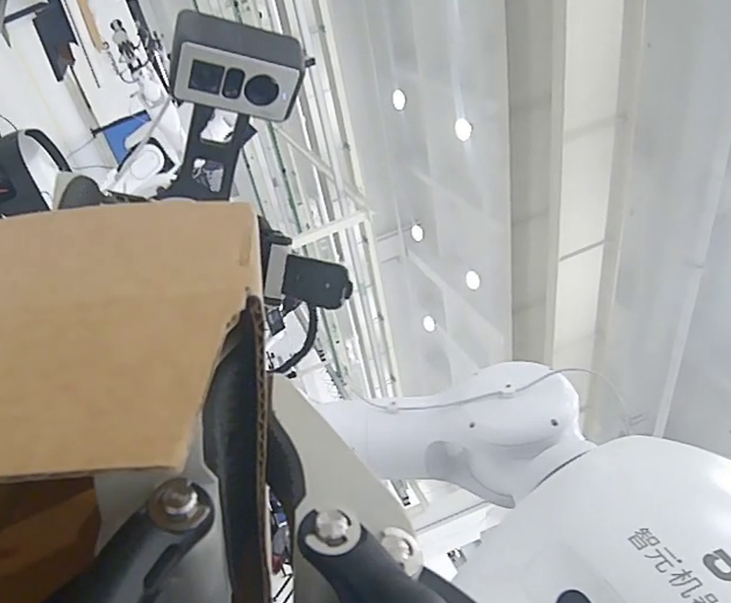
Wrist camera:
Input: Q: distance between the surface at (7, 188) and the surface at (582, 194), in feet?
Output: 13.2 ft.
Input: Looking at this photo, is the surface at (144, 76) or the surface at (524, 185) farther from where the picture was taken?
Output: The surface at (524, 185).
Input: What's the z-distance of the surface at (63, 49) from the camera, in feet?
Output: 6.4 ft.
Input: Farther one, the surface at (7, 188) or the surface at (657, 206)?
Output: The surface at (657, 206).
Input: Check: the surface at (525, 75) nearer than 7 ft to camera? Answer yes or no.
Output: No.
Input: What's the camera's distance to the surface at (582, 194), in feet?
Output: 15.4 ft.
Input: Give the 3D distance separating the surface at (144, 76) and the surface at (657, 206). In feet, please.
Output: 12.2 ft.
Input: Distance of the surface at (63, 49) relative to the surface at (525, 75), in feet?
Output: 12.3 ft.
